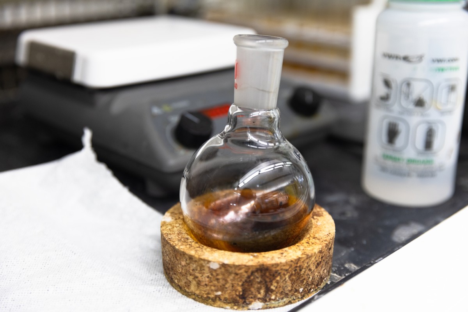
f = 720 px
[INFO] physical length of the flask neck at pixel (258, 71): 4.2 cm
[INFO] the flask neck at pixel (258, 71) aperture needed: 2.6 cm
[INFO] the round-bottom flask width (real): 6.9 cm
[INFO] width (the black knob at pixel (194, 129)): 2.9 cm
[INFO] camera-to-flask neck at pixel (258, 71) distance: 41.2 cm
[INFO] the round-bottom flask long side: 12.5 cm
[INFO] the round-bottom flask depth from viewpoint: 41.9 cm
